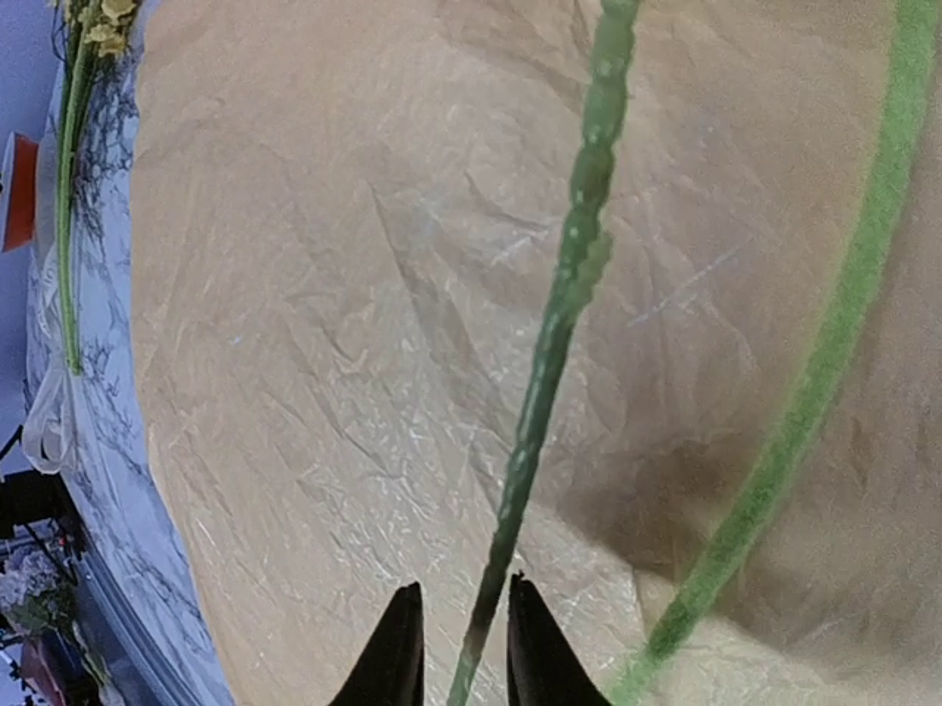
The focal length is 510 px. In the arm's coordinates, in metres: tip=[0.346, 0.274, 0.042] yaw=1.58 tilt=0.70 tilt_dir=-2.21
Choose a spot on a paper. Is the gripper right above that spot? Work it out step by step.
Paper: pixel (351, 172)
Where the gripper would land: (525, 556)
Gap right in the picture ≈ -0.052 m
Gap up in the picture ≈ 0.100 m
Picture right, in the arm's axes = (cos(yaw), sin(yaw)) = (cos(1.58), sin(1.58)) = (-0.009, 1.000)
Picture up, in the arm's axes = (-sin(yaw), cos(yaw)) = (-1.000, -0.009)
Move = gap right × picture right + gap up × picture up = -0.052 × (-0.009, 1.000) + 0.100 × (-1.000, -0.009) = (-0.100, -0.053) m
Goal = tip + move = (0.346, 0.274) + (-0.100, -0.053) = (0.246, 0.221) m
Distance to move = √((-0.100)² + (-0.053)²) = 0.113 m
Lined up (within 0.02 m)? 0.113 ≥ 0.02, so no
